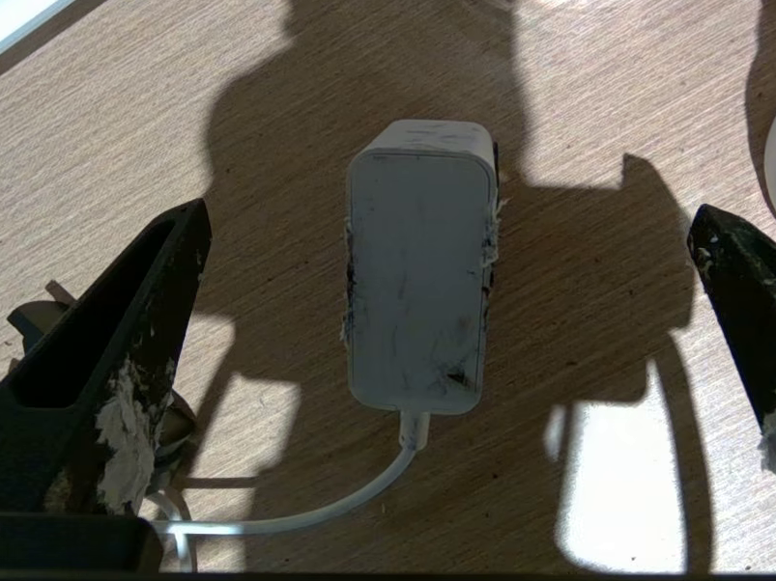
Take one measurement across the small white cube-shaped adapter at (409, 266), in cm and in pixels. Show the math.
True span ≈ 2.7 cm
Edges: (349, 264), (491, 269)
Span in the image = √((491 − 349)² + (269 − 264)²) = 142 px
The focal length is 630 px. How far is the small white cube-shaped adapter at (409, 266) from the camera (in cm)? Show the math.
Distance from the camera = focal length × true span ÷ span in the image = 630 × 2.7 ÷ 142 = 12.0 cm
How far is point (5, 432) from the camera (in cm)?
6.7
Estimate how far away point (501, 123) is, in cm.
16.9
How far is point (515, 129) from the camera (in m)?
0.168
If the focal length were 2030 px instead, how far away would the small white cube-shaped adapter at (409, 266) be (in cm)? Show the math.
Distance from the camera = focal length × true span ÷ span in the image = 2030 × 2.7 ÷ 142 = 38.6 cm
